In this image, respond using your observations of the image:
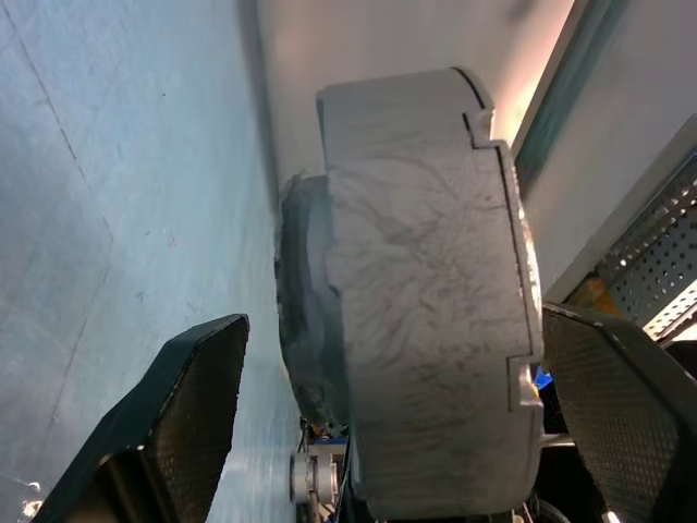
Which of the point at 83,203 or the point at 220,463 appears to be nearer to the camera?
the point at 220,463

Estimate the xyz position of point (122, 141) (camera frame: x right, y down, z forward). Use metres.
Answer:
(-0.101, -0.056, 0.193)

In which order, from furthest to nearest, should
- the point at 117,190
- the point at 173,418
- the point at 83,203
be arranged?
the point at 117,190 → the point at 83,203 → the point at 173,418

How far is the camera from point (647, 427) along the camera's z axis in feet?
0.216

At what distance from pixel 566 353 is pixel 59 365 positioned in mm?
147

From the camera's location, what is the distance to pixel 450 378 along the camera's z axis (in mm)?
67

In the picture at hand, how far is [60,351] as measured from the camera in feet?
0.454

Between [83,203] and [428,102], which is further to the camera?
[83,203]

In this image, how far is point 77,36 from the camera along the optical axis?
0.160 meters

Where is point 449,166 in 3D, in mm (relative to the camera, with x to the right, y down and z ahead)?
(18, -17, 75)

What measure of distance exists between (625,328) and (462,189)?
40 millimetres

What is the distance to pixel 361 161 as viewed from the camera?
7.7cm

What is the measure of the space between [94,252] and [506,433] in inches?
6.17

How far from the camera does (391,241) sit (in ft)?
0.232

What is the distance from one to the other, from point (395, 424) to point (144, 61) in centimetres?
23.2

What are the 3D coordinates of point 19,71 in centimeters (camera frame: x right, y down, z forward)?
(-9.8, -5.8, 12.7)

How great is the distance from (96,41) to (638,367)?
0.692 ft

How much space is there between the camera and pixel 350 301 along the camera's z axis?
0.068 meters

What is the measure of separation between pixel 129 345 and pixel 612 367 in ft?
0.592

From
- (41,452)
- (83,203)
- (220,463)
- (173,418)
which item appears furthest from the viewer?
(83,203)

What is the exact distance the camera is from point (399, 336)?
67mm

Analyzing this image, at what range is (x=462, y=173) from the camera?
0.074 metres

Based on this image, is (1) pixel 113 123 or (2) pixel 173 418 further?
(1) pixel 113 123
